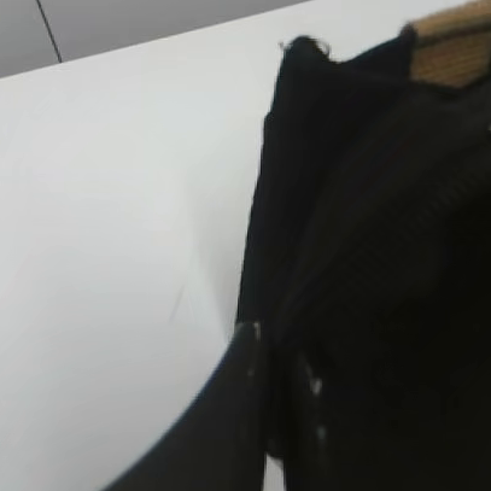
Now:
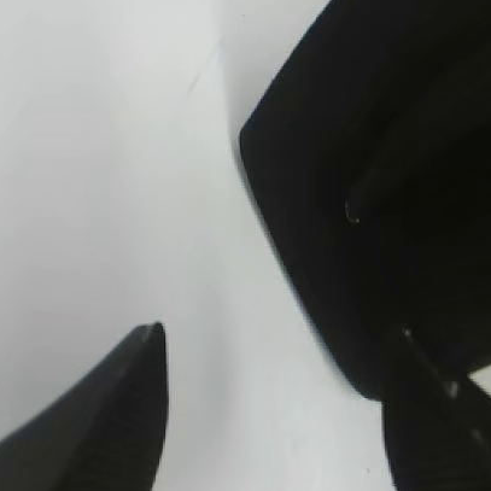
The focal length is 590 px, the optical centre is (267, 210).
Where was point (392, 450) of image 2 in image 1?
on the gripper
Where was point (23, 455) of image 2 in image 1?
on the gripper
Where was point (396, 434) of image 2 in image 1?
on the gripper
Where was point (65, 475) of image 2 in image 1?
on the gripper
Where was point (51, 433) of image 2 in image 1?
on the gripper
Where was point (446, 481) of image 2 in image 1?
on the gripper
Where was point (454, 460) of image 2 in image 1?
on the gripper
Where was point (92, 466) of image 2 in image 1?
on the gripper
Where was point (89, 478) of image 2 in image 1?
on the gripper
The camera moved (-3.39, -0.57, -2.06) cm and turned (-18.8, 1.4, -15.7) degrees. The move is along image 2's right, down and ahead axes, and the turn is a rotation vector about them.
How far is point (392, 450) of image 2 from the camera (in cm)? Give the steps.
In image 1: it moves with the camera, so can't triangulate
Depth ≈ 11.1 cm
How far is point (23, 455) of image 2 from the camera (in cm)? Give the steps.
In image 1: it moves with the camera, so can't triangulate
Depth ≈ 7.2 cm
